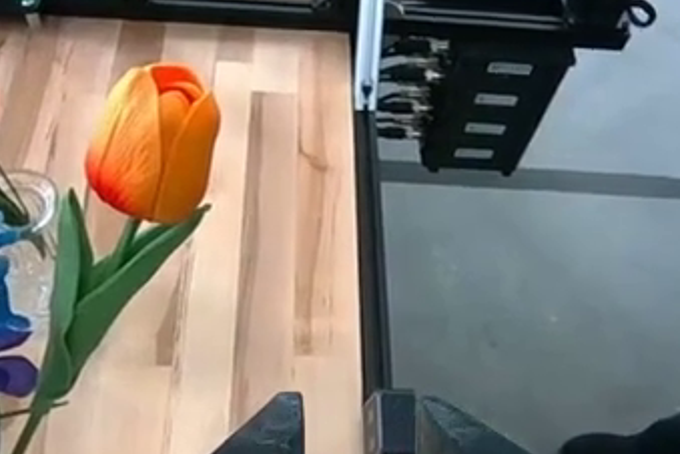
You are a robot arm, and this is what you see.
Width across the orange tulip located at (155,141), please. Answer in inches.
About 1.2 inches.
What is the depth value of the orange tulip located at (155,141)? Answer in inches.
About 6.7 inches.
